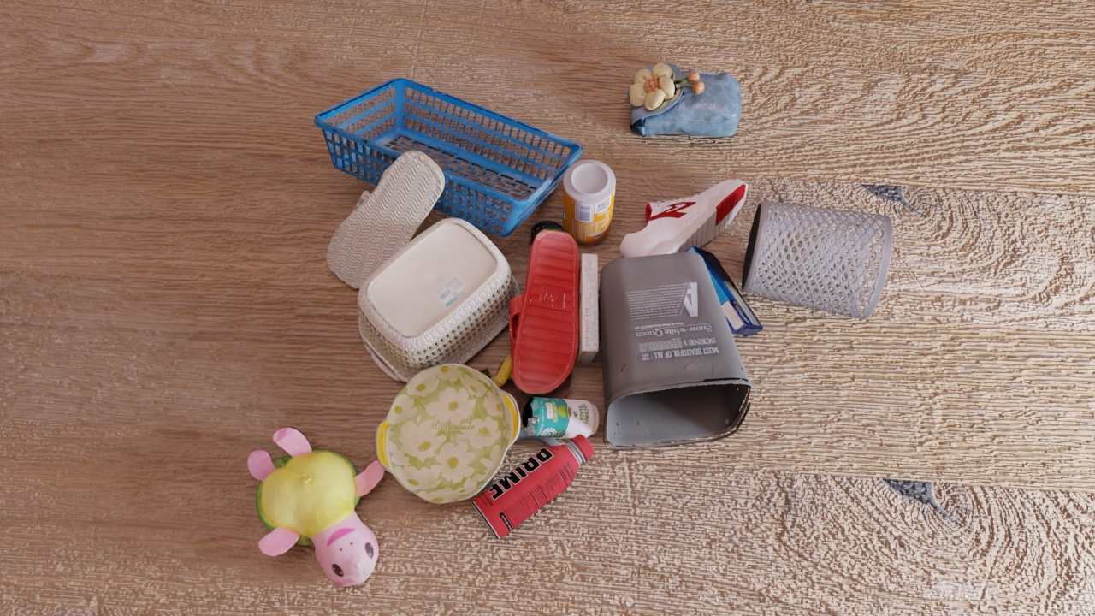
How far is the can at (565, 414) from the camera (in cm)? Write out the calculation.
Edge pixels: (522, 416), (599, 420)
Physical span ≈ 10.9 cm
Apparent span = sqrt((599 - 522)^2 + (420 - 416)^2) = 77 px
Focal length ≈ 780 px
Depth = focal length * physical span / apparent span = 780 * 10.9 / 77 = 110.4 cm
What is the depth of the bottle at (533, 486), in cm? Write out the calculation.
Edge pixels: (485, 520), (588, 440)
Physical span ≈ 17.7 cm
Apparent span = sqrt((588 - 485)^2 + (520 - 440)^2) = 130 px
Depth = focal length * physical span / apparent span = 780 * 17.7 / 130 = 106.2 cm
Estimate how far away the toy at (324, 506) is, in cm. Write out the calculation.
Edge pixels: (279, 429), (361, 583)
Physical span ≈ 23.7 cm
Apparent span = sqrt((361 - 279)^2 + (583 - 429)^2) = 174 px
Depth = focal length * physical span / apparent span = 780 * 23.7 / 174 = 106.2 cm
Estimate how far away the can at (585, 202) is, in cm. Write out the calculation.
Edge pixels: (588, 159), (588, 244)
Physical span ≈ 13.3 cm
Apparent span = 244 - 159 = 85 px
Depth = focal length * physical span / apparent span = 780 * 13.3 / 85 = 122.0 cm
